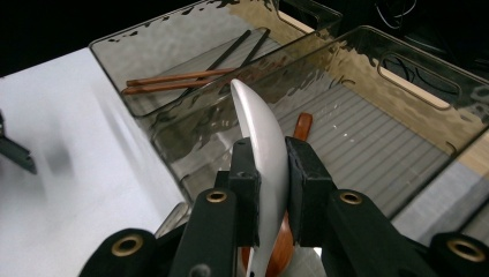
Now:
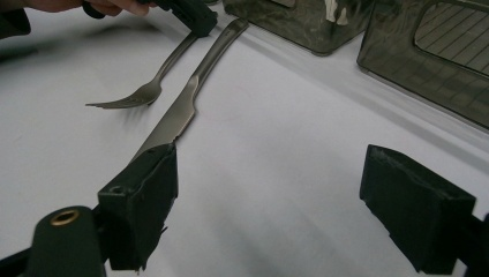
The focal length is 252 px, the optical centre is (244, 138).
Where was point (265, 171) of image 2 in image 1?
out of view
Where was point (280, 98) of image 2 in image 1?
out of view
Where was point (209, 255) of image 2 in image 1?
out of view
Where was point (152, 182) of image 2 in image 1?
on the gripper
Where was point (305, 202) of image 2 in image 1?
out of view
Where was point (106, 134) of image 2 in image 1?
out of view
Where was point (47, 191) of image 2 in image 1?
out of view
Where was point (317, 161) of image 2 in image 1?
out of view
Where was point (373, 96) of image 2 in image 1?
out of view
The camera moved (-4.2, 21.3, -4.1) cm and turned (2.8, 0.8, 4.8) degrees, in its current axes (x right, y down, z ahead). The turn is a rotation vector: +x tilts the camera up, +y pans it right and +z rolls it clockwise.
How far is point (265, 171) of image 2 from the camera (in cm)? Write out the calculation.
In image 1: out of view, so can't triangulate
Depth by eye ≈ 15.1 cm
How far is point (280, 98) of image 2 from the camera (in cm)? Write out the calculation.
In image 1: out of view, so can't triangulate
Depth by eye ≈ 18.9 cm
